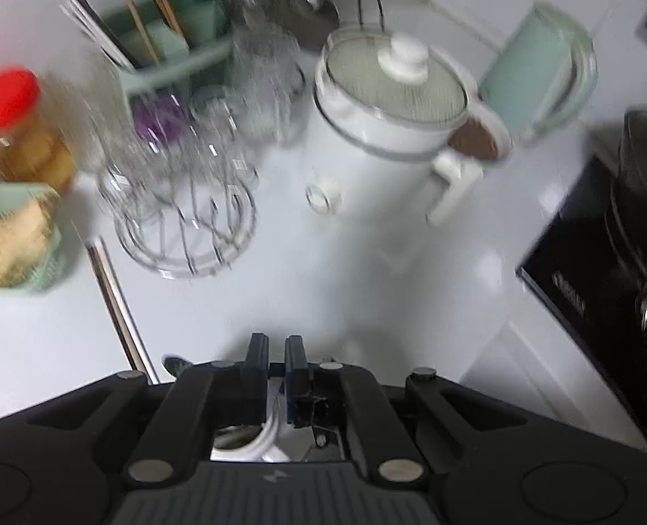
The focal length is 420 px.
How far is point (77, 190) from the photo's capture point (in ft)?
1.563

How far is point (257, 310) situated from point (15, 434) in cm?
40.5

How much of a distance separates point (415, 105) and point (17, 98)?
413 millimetres

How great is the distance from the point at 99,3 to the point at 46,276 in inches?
13.13

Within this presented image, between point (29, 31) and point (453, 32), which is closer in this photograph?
point (29, 31)

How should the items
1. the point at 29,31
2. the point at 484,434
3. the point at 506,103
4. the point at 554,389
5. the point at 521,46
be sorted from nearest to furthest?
the point at 484,434 < the point at 29,31 < the point at 554,389 < the point at 521,46 < the point at 506,103

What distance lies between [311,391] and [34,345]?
0.416 meters

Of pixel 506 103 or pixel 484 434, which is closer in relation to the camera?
pixel 484 434

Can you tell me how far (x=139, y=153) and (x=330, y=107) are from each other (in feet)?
0.652

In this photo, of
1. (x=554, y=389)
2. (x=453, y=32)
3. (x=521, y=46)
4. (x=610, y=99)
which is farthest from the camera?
(x=453, y=32)

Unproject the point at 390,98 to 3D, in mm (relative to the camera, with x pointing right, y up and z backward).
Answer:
(69, 160, -397)

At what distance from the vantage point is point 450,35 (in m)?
0.842

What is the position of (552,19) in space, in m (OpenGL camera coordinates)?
(0.377, 0.375, -0.524)

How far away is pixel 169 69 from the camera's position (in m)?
0.429

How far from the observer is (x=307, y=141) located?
501mm

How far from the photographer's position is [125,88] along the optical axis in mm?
422

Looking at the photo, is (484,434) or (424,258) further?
(424,258)

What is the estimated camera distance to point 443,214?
1.731ft

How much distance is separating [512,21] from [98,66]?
86.1 centimetres

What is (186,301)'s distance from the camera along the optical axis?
17.64 inches

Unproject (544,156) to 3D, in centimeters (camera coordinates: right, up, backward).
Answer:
(42.0, 19.3, -71.0)

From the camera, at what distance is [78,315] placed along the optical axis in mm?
410

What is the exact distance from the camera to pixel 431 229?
565mm
